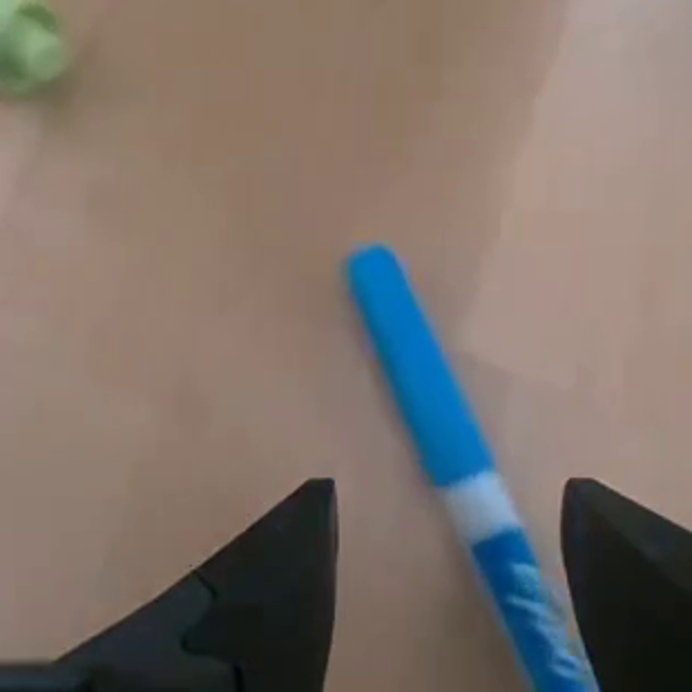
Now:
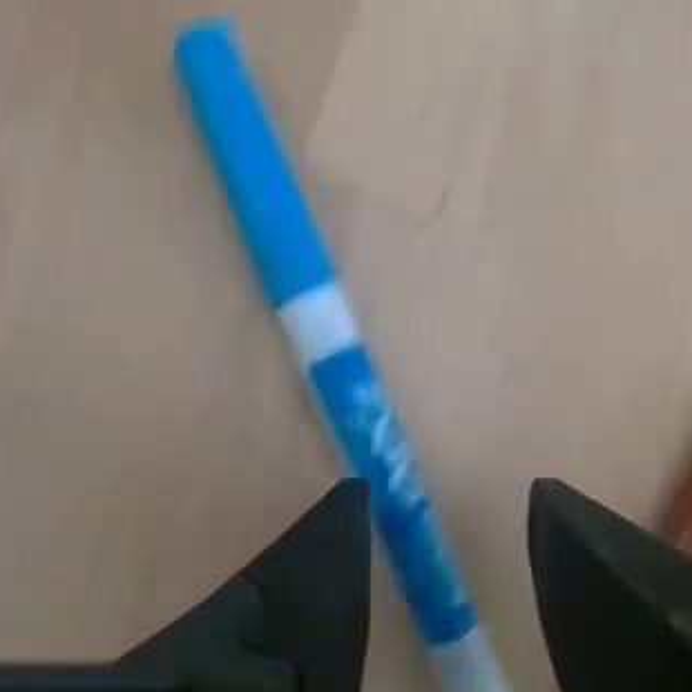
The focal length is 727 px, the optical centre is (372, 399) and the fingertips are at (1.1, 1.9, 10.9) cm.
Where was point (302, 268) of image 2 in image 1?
[462, 456]
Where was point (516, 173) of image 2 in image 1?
[651, 352]
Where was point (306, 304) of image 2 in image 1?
[466, 488]
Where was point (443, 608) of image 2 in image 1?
out of view
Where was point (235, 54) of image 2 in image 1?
[398, 266]
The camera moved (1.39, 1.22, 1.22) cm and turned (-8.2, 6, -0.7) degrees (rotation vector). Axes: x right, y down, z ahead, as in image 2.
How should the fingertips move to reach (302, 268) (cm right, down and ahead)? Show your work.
In image 1: (462, 456)
Lens distortion: small
With the camera's turn undone = (462, 456) rotated by (8.2, -6, 0.7) degrees = (385, 352)
Disparity in y = 352 − 268 = 84 px
Pixels from centre = 352 − 399 = -47 px
Depth = (focal length × move down − pixels from centre × move ahead) / disparity = (727 × 1.22 − (-47) × 1.22) / 84 = (886.94 − (-57.34)) / 84 = 944.28 / 84 = 11.2 cm
Right of the camera = (x − centre x) × depth / focal length = (302 − 372) × 11.2 / 727 = -1.1 cm
Down from the camera = (y − centre y) × depth / focal length = (268 − 399) × 11.2 / 727 = -2.0 cm
Offset = (right, down, depth) − fingertips = (-1.1, -2.0, 11.2) − (1.1, 1.9, 10.9) = (-2.2, -3.9, 0.3) cm
Between the fingers? no
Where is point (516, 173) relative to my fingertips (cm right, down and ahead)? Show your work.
In image 1: (651, 352)
Lens distortion: small
With the camera's turn undone = (651, 352) rotated by (8.2, -6, 0.7) degrees = (572, 252)
Disparity in y = 252 − 173 = 79 px
Pixels from centre = 252 − 399 = -147 px
Depth = (focal length × move down − pixels from centre × move ahead) / disparity = (727 × 1.22 − (-147) × 1.22) / 79 = (886.94 − (-179.34)) / 79 = 1066.28 / 79 = 13.5 cm
Right of the camera = (x − centre x) × depth / focal length = (516 − 372) × 13.5 / 727 = 2.7 cm
Down from the camera = (y − centre y) × depth / focal length = (173 − 399) × 13.5 / 727 = -4.2 cm
Offset = (right, down, depth) − fingertips = (2.7, -4.2, 13.5) − (1.1, 1.9, 10.9) = (1.6, -6.1, 2.6) cm
Between the fingers? no
